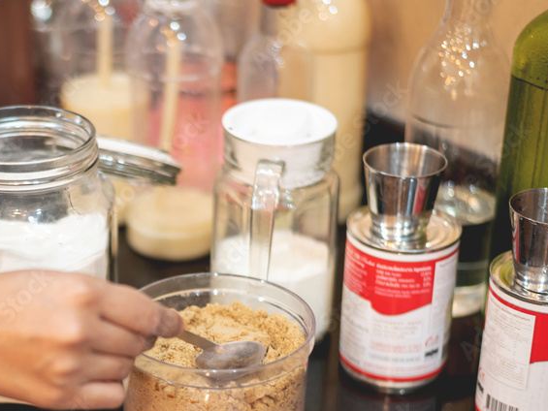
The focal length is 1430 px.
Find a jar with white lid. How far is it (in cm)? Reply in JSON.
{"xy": [278, 200], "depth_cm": 101.4}
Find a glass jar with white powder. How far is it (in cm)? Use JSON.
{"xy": [32, 196], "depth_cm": 94.1}
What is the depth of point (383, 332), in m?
0.96
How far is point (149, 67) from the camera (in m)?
1.15
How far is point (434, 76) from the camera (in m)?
1.04
